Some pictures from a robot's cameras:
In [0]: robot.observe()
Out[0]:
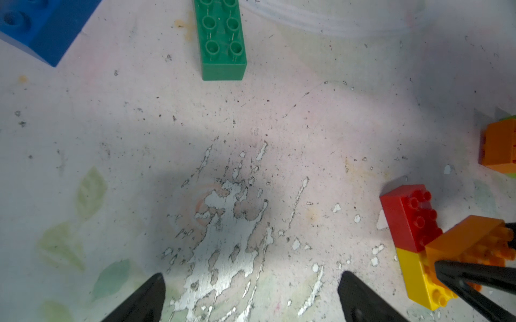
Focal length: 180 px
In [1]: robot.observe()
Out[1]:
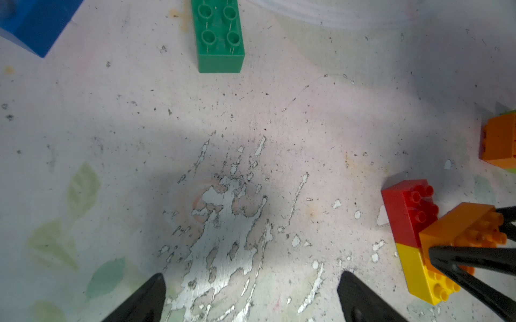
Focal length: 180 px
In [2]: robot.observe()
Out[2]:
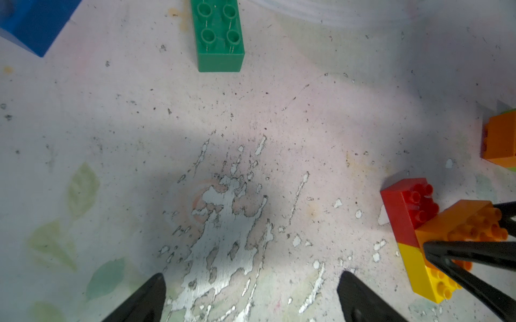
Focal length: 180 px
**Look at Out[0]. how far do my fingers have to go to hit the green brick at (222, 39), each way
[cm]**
2.1 cm left, then 10.8 cm up, then 8.9 cm forward

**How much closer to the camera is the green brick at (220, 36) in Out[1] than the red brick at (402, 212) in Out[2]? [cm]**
3.2 cm

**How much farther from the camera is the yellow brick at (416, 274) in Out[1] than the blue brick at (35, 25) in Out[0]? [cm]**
5.4 cm

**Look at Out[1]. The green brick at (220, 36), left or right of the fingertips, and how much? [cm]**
2.1 cm left

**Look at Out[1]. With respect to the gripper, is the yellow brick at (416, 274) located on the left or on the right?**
right

